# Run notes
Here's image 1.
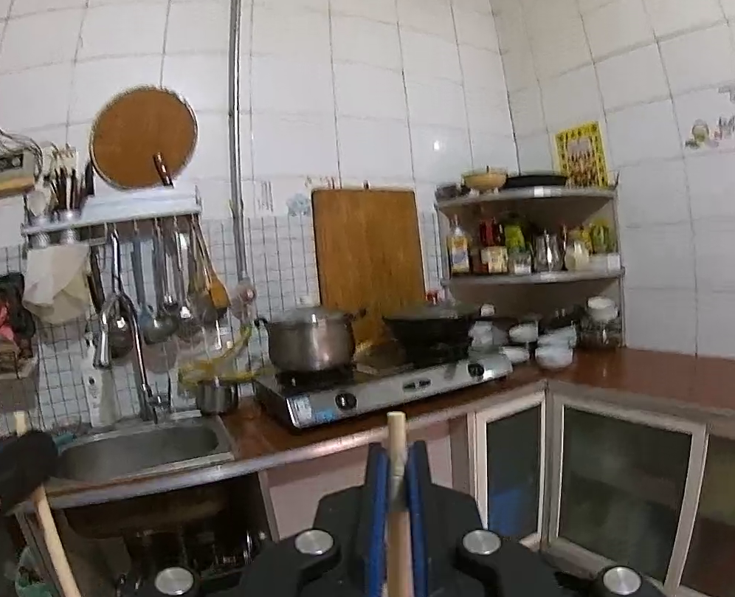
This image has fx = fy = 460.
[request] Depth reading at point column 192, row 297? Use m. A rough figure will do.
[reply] 1.4
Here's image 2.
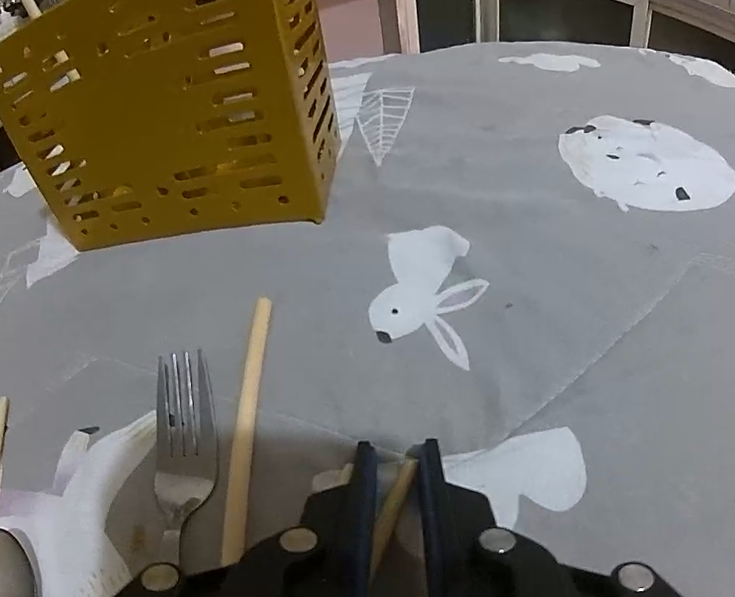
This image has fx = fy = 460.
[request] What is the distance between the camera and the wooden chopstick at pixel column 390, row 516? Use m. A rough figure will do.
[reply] 0.1
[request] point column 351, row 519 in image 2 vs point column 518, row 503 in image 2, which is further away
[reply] point column 518, row 503 in image 2
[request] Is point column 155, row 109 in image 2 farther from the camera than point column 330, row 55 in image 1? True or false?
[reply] false
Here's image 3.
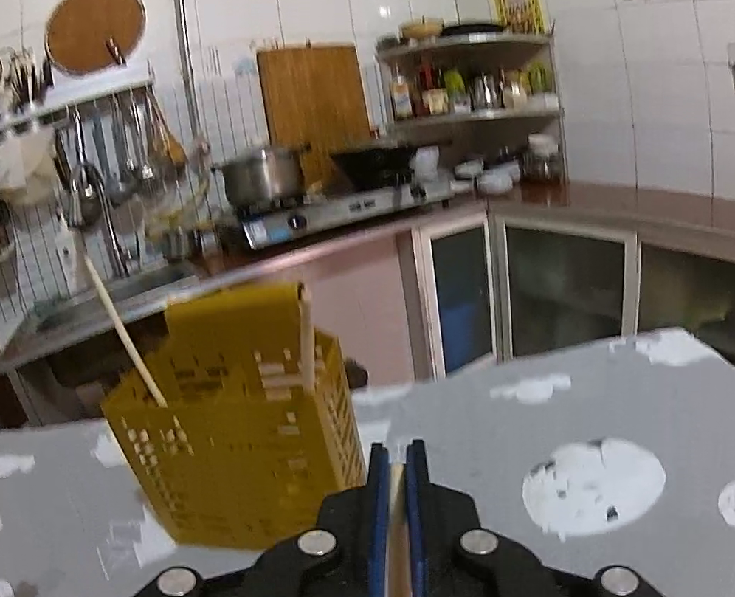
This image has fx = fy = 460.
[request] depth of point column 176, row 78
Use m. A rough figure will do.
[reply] 1.4
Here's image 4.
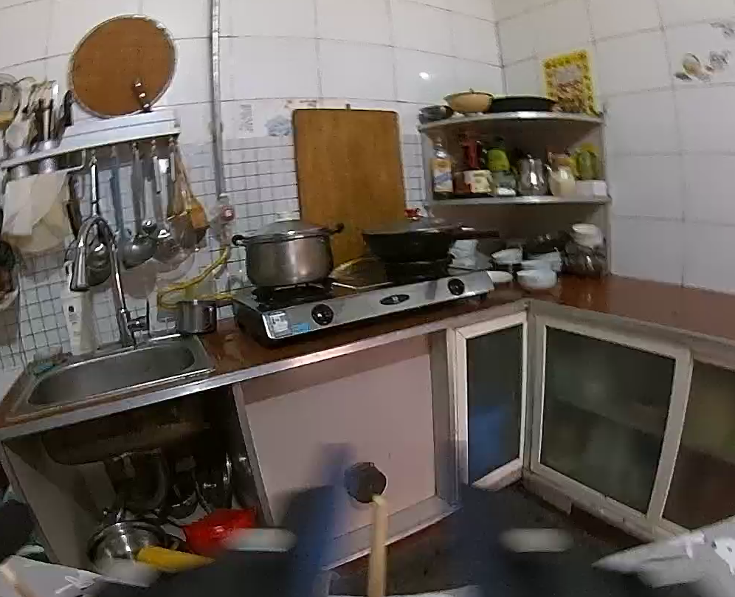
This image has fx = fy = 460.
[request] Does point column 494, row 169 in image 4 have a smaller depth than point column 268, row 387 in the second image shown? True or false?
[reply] false
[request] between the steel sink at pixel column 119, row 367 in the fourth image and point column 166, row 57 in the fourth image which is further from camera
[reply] point column 166, row 57 in the fourth image
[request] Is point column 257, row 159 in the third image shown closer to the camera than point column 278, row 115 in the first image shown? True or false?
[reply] true
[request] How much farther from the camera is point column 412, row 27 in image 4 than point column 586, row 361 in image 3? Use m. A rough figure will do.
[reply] 1.3
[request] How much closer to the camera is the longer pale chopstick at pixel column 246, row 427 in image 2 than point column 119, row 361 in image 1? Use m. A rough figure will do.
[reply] 1.2
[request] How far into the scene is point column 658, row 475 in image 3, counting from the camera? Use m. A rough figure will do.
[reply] 0.3
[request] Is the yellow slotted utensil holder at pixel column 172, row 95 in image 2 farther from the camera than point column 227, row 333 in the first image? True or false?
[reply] false
